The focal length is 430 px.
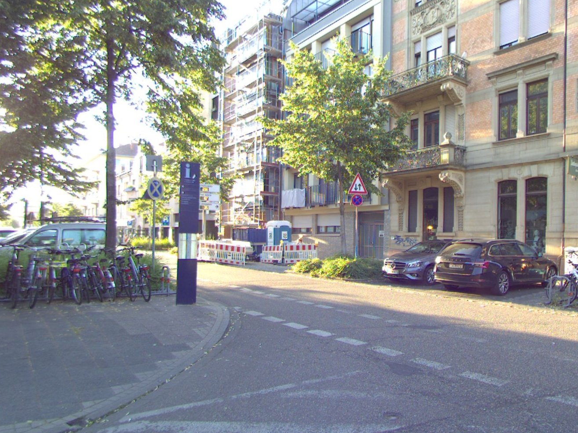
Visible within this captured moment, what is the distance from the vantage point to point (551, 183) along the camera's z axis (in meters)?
15.9

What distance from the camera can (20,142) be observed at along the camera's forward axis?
11320mm

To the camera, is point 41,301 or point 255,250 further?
point 255,250

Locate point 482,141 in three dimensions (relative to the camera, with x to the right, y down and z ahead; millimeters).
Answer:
(8425, -3139, 18342)

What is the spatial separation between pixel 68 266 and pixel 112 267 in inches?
36.9

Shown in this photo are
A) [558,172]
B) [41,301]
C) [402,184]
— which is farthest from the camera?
[402,184]

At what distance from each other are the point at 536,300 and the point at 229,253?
1528 centimetres

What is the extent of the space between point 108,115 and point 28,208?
2768 cm

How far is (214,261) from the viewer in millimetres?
21729

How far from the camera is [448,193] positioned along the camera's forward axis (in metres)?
19.9

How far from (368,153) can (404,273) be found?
520 centimetres

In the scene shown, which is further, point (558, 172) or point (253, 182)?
point (253, 182)

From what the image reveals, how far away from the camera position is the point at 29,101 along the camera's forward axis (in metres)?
11.5

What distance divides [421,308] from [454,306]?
37.5 inches

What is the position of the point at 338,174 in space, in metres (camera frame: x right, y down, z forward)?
(2.00, -1.61, 17.38)

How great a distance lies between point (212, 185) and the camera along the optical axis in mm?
28620

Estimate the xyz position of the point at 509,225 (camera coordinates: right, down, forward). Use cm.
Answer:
(983, 36, 1858)

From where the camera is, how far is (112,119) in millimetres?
15402

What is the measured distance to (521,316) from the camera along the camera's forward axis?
7.82 metres

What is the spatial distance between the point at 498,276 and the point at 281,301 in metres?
6.20

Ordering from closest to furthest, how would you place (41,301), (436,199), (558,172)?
(41,301)
(558,172)
(436,199)

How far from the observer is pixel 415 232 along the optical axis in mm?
21242

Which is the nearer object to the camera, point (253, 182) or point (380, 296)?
point (380, 296)
